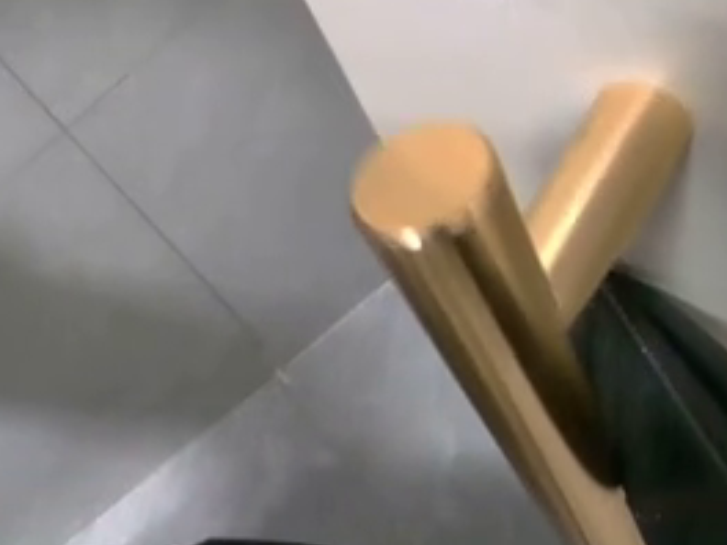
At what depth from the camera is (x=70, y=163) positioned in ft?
2.071

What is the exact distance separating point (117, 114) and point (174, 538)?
442mm

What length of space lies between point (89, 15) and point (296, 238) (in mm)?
286

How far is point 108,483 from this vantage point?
87.9 centimetres

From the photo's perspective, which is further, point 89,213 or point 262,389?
point 262,389

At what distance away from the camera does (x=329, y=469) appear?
841 mm

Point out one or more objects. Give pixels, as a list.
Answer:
- handle [519, 350]

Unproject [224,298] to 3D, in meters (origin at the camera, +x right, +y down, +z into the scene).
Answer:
(-0.123, 0.023, 0.795)

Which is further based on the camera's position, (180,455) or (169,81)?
(180,455)

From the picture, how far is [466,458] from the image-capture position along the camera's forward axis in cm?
80.5

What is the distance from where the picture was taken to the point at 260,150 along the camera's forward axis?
2.341 ft

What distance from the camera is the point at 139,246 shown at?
711 millimetres

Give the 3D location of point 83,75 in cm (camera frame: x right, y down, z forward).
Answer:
(-18.8, -13.5, 59.6)

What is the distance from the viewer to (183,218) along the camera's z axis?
715 mm

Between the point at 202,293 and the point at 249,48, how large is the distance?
0.226 m

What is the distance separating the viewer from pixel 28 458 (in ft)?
2.628

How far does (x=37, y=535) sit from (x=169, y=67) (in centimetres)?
52.7
